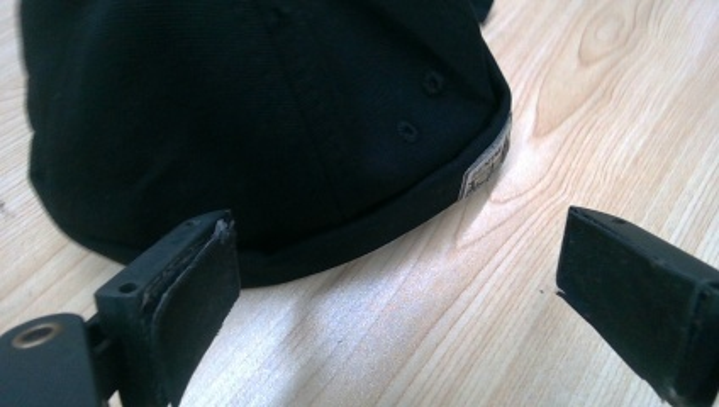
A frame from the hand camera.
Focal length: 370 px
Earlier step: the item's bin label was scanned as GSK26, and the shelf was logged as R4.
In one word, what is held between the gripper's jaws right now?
Nothing
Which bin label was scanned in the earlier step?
Bin label GSK26
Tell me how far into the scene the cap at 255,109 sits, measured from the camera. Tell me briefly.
Somewhere near 0.108 m.
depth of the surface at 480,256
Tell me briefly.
It's about 0.150 m away.
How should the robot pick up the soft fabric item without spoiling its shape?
Pinch a fold of the fabric gently and lift slowly so it isn't crushed.
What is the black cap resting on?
The black cap is on a light wood-grain surface.
